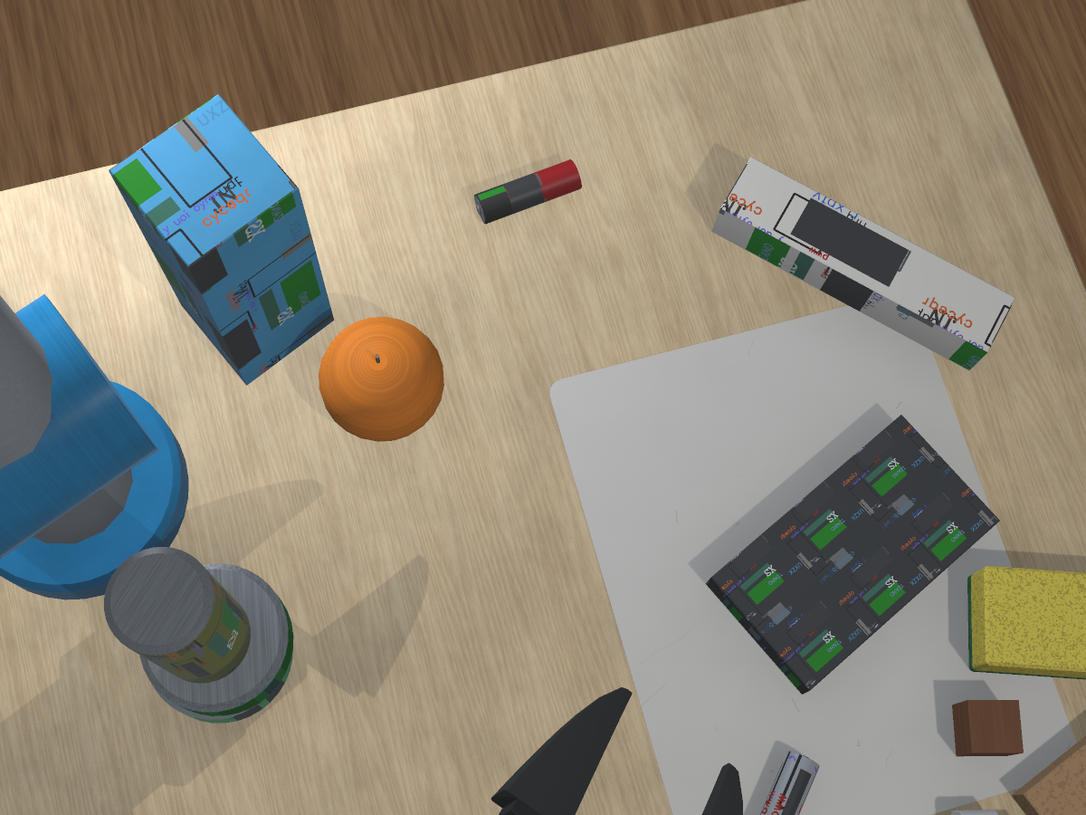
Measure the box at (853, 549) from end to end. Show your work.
Physical size ≈ 16.7 cm
Endpoints: (754, 639), (948, 465)
Size in pixels = √((948 − 754)² + (639 − 465)²) = 261 px
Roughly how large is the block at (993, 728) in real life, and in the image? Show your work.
Physical size ≈ 3.9 cm
Endpoints: (954, 728), (1021, 728)
Size in pixels = 1021 − 954 = 67 px
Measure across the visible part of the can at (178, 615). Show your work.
Physical size ≈ 5.0 cm
Endpoints: (140, 654), (215, 579)
Size in pixels = √((215 − 140)² + (654 − 579)²) = 106 px
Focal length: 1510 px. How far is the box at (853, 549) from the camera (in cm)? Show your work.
Depth = focal length × physical size / size in pixels = 1510 × 16.7 / 261 = 96.6 cm
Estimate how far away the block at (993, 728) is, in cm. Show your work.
Depth = focal length × physical size / size in pixels = 1510 × 3.9 / 67 = 87.9 cm
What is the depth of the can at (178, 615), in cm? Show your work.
Depth = focal length × physical size / size in pixels = 1510 × 5.0 / 106 = 71.2 cm
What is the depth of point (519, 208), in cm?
100.6
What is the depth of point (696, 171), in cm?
103.3
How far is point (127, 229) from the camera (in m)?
1.004
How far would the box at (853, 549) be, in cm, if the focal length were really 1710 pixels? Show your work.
Depth = focal length × physical size / size in pixels = 1710 × 16.7 / 261 = 109.4 cm
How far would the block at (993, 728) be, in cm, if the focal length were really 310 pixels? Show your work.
Depth = focal length × physical size / size in pixels = 310 × 3.9 / 67 = 18.0 cm
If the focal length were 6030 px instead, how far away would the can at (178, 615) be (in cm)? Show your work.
Depth = focal length × physical size / size in pixels = 6030 × 5.0 / 106 = 284.4 cm
